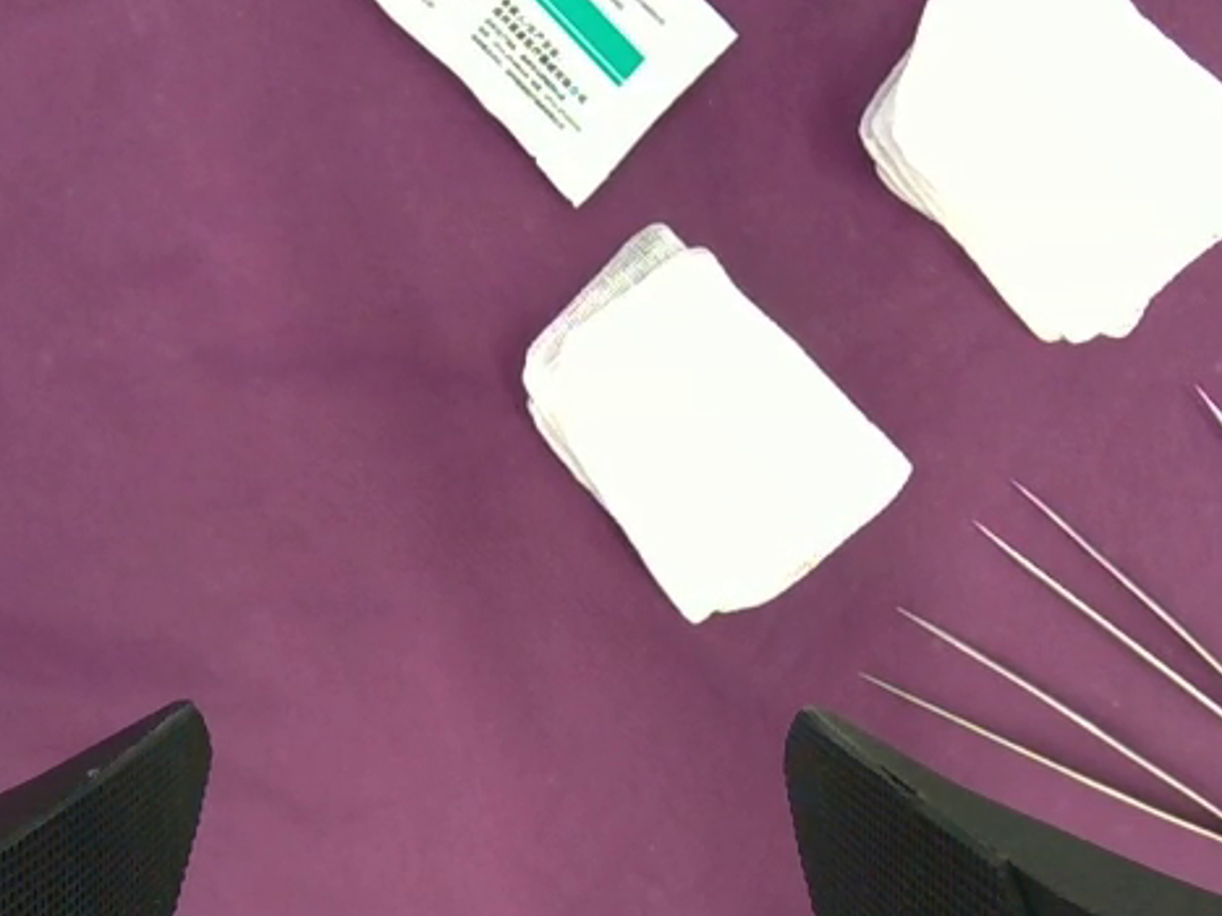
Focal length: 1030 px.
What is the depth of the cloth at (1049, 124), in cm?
20.3
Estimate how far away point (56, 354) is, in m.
0.24
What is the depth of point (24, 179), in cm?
22.7
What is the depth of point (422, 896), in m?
0.26
